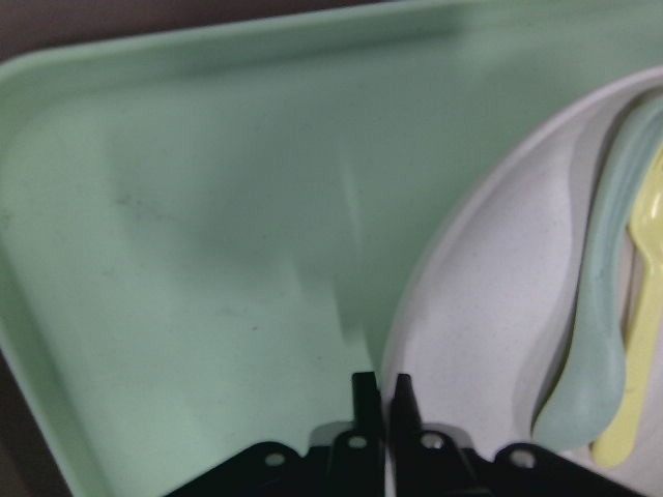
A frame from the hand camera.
Distance of the fork at (x=642, y=343) from the lens?
1. 19.3 cm 2. 9.6 cm 3. 4.8 cm 4. 38.9 cm
Answer:
1. 19.3 cm
The plate at (x=487, y=343) — depth?
1. 18.0 cm 2. 8.4 cm
Answer:
1. 18.0 cm
I'd like the distance from the camera to the surface at (x=641, y=53).
1. 19.3 cm 2. 36.4 cm
Answer:
1. 19.3 cm
Distance of the fork at (x=642, y=343) relative to the plate at (x=487, y=343)?
1. 4.2 cm 2. 6.8 cm 3. 1.6 cm 4. 2.6 cm
Answer:
2. 6.8 cm
depth of the surface at (x=116, y=172)
1. 8.9 cm 2. 14.3 cm 3. 36.9 cm 4. 23.0 cm
Answer:
2. 14.3 cm
What is the distance between the camera and the surface at (x=189, y=200)?
1. 3.8 cm 2. 15.2 cm 3. 9.5 cm 4. 6.0 cm
Answer:
2. 15.2 cm
